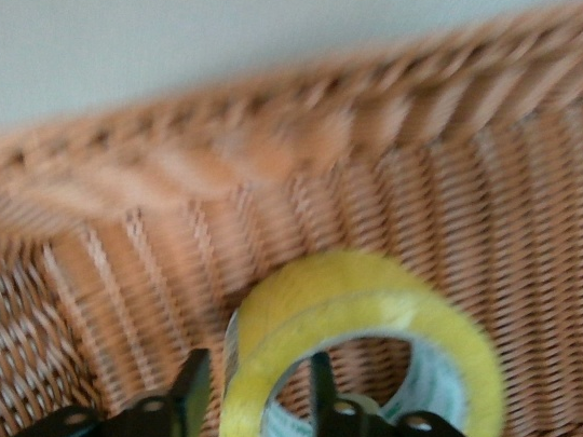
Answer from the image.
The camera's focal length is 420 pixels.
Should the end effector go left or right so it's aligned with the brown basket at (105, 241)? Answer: left
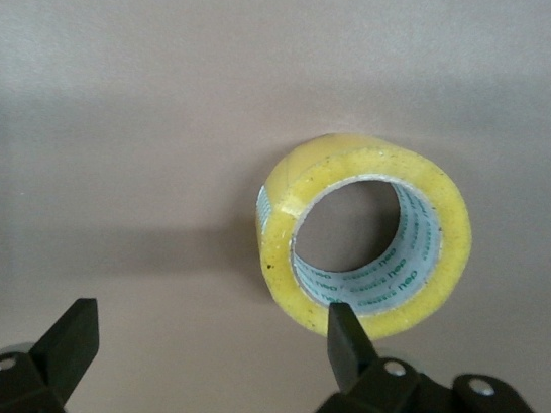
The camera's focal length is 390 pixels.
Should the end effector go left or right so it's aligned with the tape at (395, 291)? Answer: right
